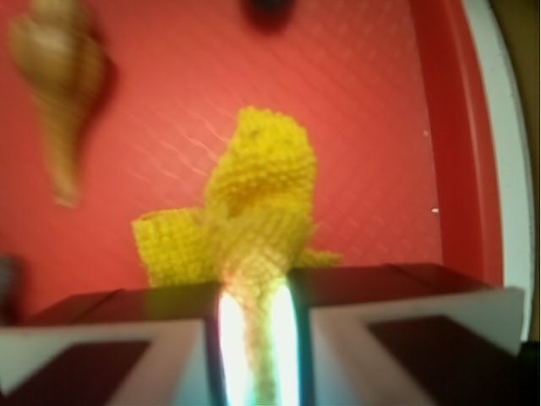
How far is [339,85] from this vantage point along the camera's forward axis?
0.389ft

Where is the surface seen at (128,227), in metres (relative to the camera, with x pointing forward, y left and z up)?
(0.112, 0.052, -0.009)

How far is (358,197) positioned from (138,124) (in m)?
0.097

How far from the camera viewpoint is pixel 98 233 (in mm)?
111

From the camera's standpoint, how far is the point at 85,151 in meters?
0.111

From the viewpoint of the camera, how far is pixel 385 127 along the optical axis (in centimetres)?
12.0

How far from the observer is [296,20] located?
0.117m

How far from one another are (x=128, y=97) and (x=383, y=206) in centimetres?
11.7

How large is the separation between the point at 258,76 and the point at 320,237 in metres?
0.073

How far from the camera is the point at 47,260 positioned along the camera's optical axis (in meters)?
0.110

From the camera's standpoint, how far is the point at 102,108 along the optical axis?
0.111 metres

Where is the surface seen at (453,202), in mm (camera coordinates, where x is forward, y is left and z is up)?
(118, -86, 2)

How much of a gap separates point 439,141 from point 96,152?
5.79 inches

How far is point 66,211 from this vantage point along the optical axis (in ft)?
0.363

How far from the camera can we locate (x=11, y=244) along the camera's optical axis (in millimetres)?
108

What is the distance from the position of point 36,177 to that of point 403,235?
0.520ft

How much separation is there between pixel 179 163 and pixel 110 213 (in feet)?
0.114

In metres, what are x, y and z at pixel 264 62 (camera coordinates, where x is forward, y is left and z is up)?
(0.116, -0.003, 0.061)
